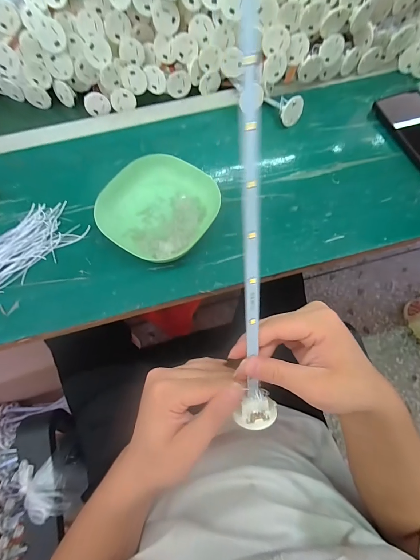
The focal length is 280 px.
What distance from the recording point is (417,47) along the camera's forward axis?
446 mm

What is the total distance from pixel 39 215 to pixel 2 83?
28.7cm

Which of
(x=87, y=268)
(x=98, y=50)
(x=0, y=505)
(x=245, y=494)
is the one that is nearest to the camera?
(x=245, y=494)

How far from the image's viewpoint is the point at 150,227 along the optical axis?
1.209 ft

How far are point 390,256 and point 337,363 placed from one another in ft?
4.001

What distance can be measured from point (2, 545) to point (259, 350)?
111.7 cm

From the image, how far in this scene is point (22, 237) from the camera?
1.177 feet

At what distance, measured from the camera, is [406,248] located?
1.184 m

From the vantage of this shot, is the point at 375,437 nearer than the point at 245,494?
Yes

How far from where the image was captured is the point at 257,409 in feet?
0.763

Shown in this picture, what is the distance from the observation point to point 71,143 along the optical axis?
0.447m

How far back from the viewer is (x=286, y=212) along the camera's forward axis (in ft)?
1.212

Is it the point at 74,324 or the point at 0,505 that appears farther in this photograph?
the point at 0,505

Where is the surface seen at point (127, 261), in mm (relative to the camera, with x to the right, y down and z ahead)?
(-103, -24, 348)

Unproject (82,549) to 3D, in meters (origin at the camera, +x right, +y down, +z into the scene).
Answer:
(-0.111, 0.236, 0.242)

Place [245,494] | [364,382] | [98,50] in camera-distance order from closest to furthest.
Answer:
[364,382] → [245,494] → [98,50]

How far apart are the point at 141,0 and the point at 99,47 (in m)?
0.085

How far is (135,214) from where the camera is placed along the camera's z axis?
0.373 m

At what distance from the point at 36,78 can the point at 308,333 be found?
0.557 m

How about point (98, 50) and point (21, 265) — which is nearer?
point (21, 265)

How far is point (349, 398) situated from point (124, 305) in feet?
0.810

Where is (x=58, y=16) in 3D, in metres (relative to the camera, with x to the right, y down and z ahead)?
(-0.227, -0.394, 0.414)

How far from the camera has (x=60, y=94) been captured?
1.541 ft
